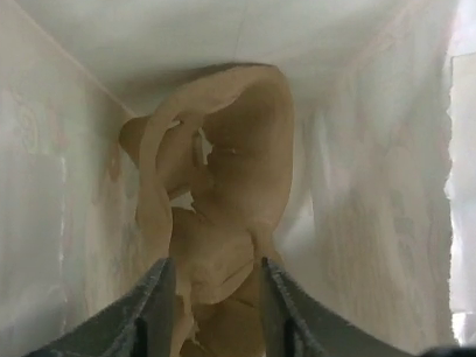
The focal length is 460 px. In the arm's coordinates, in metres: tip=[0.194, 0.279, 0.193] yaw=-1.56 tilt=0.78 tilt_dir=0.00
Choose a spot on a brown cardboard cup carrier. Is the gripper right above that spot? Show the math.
Brown cardboard cup carrier: pixel (221, 212)
Going straight down, the gripper lands at: (217, 233)
Offset right in the image ≈ 0.002 m
Offset up in the image ≈ 0.010 m
Image right, in the arm's axes = (cos(yaw), sin(yaw)) = (cos(-1.56), sin(-1.56)) = (0.011, -1.000)
Image up, in the arm's axes = (-sin(yaw), cos(yaw)) = (1.000, 0.011)
Move = offset right × image right + offset up × image up = 0.002 × (0.011, -1.000) + 0.010 × (1.000, 0.011) = (0.010, -0.002) m
Goal = tip + move = (0.194, 0.279) + (0.010, -0.002) = (0.204, 0.277) m
Length of the move = √(0.010² + (-0.002)²) = 0.010 m
Lined up (within 0.02 m)? 0.010 < 0.02, so yes
